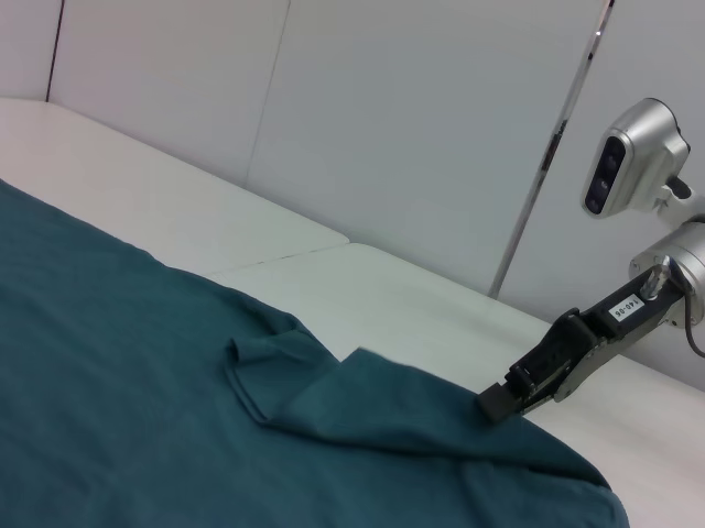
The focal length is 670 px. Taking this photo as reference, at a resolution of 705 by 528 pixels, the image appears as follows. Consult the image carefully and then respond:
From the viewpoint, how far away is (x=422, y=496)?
37.5 cm

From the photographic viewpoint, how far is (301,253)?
2.470 feet

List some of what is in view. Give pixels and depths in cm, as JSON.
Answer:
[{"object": "shirt", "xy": [133, 375], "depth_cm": 40.1}]

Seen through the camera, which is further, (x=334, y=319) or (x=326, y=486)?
(x=334, y=319)

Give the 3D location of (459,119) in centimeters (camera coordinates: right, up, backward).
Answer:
(13.8, 18.1, -81.4)

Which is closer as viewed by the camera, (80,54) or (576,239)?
(576,239)

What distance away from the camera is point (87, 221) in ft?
2.091

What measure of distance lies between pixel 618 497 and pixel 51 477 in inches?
13.24

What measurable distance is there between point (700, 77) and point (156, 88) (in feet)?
2.343

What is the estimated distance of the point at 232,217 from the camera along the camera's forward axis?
0.805m

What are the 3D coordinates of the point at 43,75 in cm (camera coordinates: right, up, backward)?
(-47.2, 30.3, -106.0)

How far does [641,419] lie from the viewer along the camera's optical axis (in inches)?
23.26

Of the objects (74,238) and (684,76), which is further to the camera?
(684,76)

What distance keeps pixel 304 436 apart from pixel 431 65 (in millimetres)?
561

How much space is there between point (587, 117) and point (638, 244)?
15.3cm

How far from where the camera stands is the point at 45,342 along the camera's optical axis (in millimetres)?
407

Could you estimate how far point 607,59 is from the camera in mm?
735

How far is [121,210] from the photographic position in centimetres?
69.8
